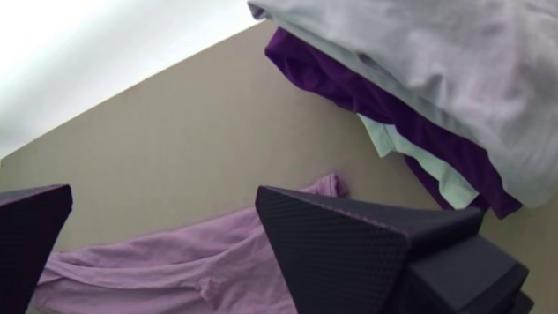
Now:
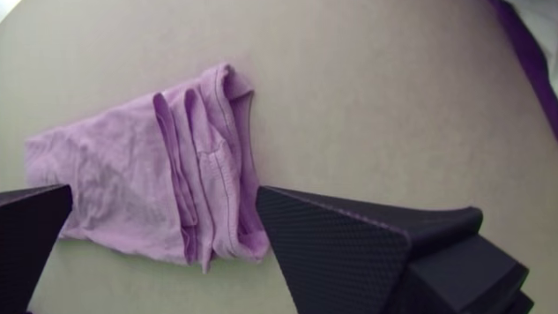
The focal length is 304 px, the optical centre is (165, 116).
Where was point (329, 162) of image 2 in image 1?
hidden
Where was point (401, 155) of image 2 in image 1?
hidden
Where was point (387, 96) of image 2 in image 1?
hidden
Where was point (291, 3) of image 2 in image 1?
[275, 172]
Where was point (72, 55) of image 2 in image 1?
[114, 192]
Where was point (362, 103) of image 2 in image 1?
hidden
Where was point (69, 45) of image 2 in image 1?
[111, 184]
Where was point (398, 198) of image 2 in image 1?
hidden
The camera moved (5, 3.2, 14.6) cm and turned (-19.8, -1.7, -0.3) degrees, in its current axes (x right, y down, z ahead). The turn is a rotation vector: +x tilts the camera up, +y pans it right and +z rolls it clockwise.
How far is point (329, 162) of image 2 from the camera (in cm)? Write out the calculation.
Same point in image 1: hidden, so can't triangulate
Depth ≈ 18.7 cm
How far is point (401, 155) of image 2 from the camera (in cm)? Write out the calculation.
Same point in image 1: hidden, so can't triangulate
Depth ≈ 15.3 cm
